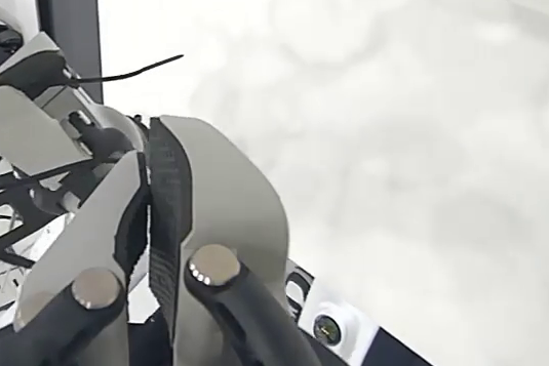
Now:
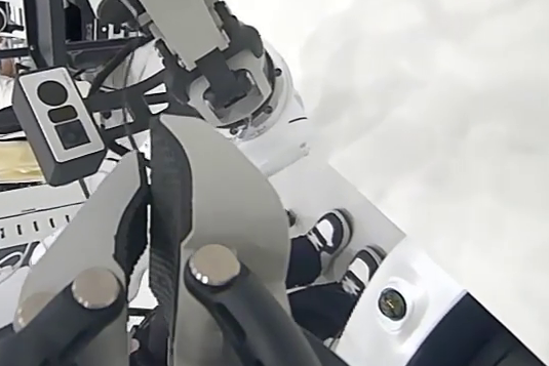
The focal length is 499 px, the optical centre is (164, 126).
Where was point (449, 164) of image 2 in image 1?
[343, 208]
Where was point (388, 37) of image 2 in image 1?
[266, 89]
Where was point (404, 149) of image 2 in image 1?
[301, 196]
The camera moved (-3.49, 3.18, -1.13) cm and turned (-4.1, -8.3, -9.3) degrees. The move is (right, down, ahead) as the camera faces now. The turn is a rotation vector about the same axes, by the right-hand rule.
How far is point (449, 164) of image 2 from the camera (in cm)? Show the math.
Same point in image 1: (343, 208)
Lens distortion: too large to triangulate
Depth by eye ~ 34.9 cm
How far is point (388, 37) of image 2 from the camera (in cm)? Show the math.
Same point in image 1: (266, 89)
Lens distortion: too large to triangulate
Depth by eye ~ 37.8 cm
